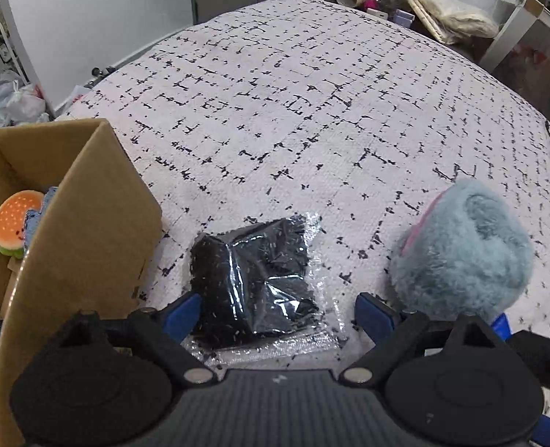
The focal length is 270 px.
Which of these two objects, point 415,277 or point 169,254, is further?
point 169,254

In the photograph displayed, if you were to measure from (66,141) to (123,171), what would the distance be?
1.81 inches

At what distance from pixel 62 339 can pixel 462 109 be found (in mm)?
404

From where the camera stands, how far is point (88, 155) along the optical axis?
88 millimetres

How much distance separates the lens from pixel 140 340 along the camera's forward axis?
0.237 feet

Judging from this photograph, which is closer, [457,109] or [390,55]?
[457,109]

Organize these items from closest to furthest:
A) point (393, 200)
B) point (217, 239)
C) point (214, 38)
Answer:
1. point (217, 239)
2. point (393, 200)
3. point (214, 38)

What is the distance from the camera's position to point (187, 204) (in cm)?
18.5

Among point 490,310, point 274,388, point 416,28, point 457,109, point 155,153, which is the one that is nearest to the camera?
point 274,388

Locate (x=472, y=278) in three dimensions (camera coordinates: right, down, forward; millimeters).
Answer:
(88, 24, 96)

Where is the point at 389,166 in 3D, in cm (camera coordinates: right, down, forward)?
(9.0, -4.5, 20.0)

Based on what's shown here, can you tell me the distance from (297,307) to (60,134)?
0.536 feet

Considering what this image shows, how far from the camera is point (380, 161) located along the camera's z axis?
7.98 inches

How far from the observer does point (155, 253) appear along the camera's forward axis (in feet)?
0.56

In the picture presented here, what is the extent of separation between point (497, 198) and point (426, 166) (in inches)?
3.50

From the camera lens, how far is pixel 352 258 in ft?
0.54

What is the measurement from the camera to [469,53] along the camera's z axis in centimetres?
48.1

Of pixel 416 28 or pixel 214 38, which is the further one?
pixel 416 28

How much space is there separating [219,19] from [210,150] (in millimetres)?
297

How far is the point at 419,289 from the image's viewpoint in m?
0.12

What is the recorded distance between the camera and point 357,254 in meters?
0.17

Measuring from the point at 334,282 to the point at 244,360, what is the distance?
0.07m

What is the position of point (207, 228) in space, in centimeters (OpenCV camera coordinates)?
(-4.4, 0.3, 17.7)
